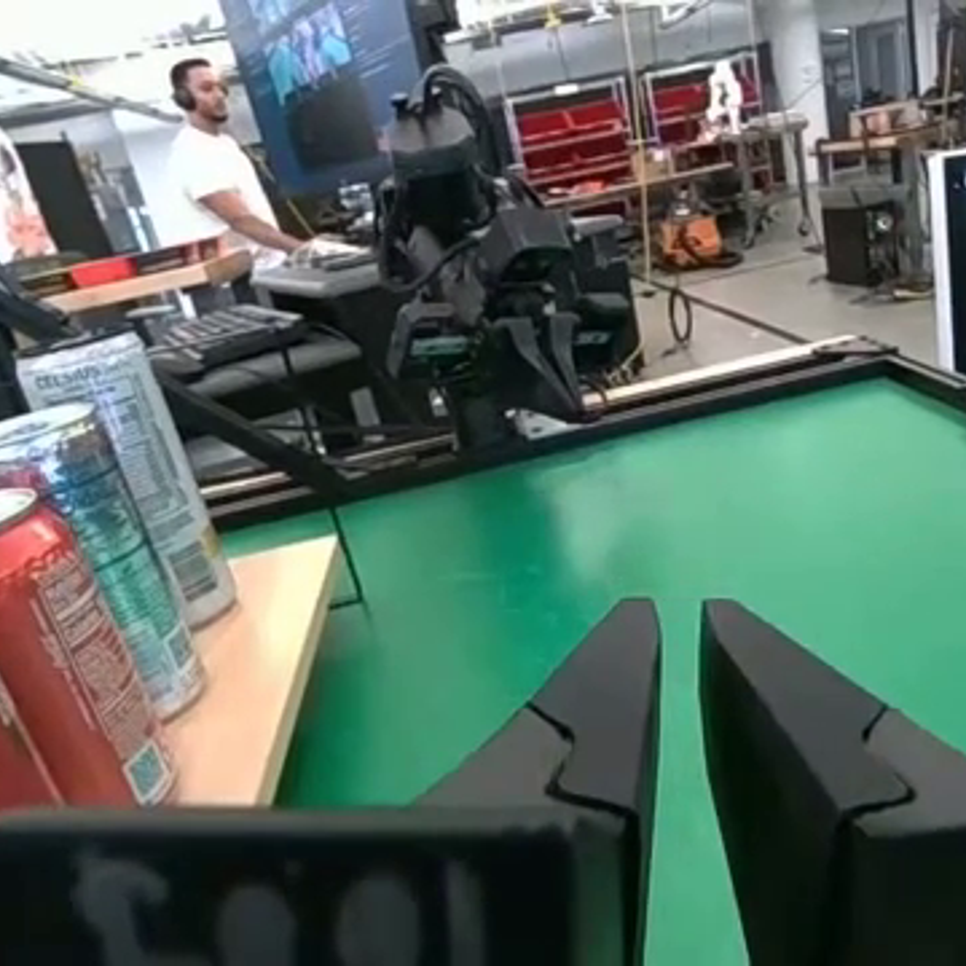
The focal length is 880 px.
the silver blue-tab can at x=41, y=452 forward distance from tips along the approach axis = 221 mm.
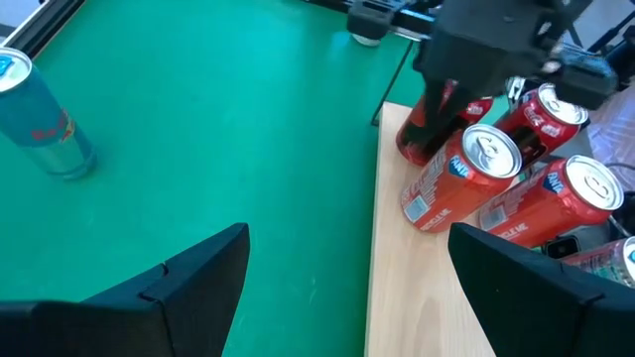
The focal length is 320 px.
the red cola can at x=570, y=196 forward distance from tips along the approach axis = 156 mm.
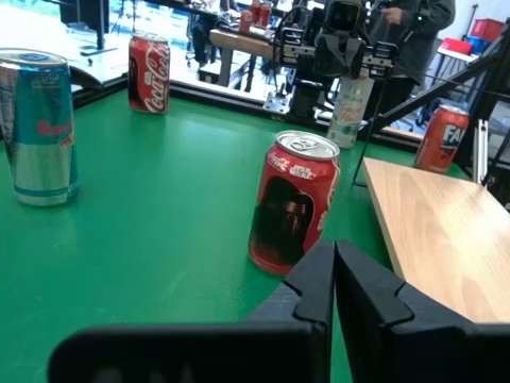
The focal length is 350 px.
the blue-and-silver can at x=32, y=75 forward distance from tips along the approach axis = 203 mm.
